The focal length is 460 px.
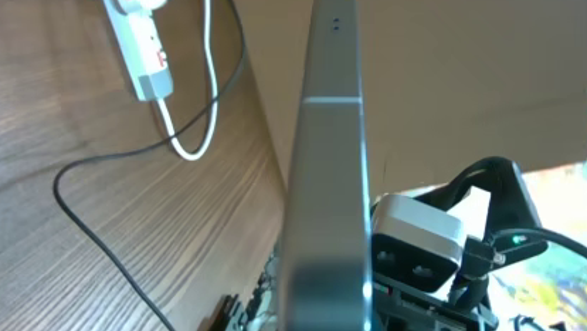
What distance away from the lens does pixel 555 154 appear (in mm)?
879

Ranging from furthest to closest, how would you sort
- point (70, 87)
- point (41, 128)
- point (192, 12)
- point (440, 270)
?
point (192, 12), point (70, 87), point (41, 128), point (440, 270)

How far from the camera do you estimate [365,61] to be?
89.5 cm

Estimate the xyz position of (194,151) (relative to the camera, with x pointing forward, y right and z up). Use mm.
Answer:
(680, -140, 20)

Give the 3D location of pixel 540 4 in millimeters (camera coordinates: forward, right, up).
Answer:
(797, 451, 292)

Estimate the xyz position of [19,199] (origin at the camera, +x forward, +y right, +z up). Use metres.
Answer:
(0.394, -0.223, -0.028)

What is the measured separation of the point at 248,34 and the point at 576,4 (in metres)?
0.62

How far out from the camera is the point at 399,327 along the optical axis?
9.12 inches

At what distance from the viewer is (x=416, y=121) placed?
915 mm

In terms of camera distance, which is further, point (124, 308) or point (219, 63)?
point (219, 63)

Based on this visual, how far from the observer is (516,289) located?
250.8 cm

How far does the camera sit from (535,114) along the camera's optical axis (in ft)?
2.83

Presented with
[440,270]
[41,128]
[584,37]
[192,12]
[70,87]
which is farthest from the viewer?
[584,37]

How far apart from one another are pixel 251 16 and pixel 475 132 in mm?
502

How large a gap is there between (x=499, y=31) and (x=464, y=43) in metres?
0.07

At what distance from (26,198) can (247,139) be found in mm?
502

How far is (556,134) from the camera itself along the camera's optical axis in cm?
86.6

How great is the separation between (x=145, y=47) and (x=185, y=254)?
26.4 centimetres

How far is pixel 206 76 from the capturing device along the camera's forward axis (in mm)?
753

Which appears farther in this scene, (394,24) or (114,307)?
(394,24)

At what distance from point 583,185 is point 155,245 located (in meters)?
2.48

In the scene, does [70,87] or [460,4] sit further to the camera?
[460,4]

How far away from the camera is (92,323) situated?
0.45 metres
